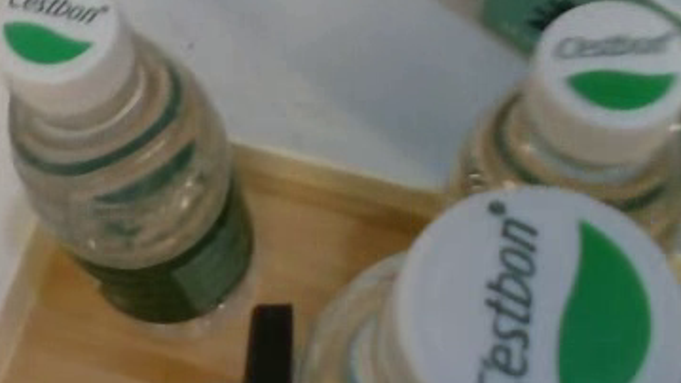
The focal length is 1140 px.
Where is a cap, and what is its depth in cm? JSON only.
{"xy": [611, 78], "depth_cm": 24.4}
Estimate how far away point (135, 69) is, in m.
0.282
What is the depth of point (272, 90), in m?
0.469
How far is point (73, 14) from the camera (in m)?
0.268
